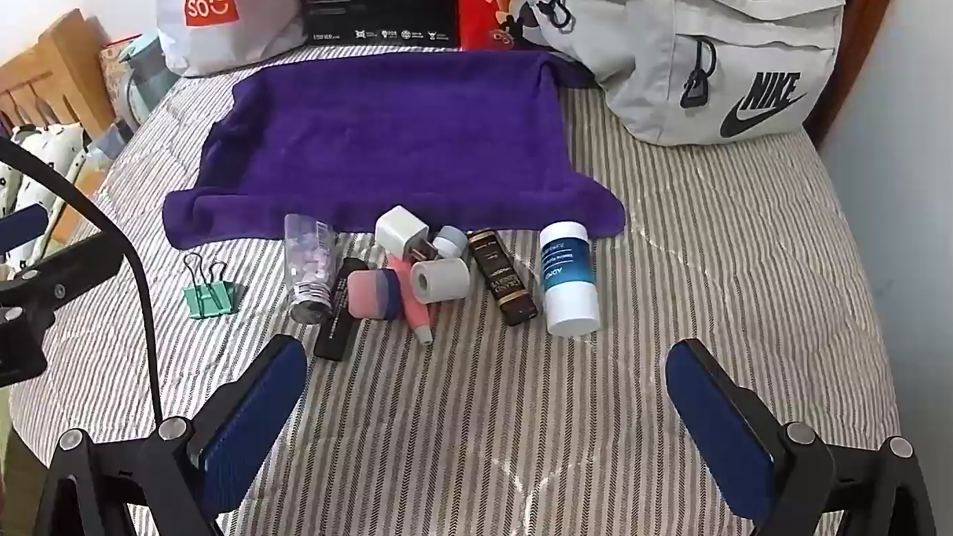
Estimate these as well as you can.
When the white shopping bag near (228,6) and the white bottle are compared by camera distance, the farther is the white shopping bag.
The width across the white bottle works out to 3.5 cm.
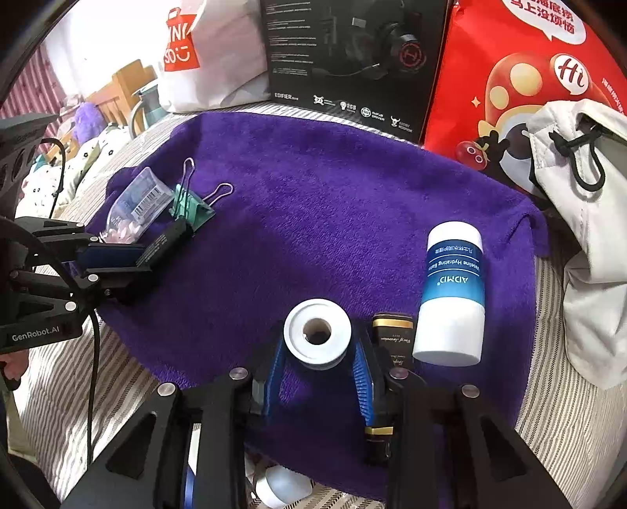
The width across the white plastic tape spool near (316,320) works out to 2.9 cm.
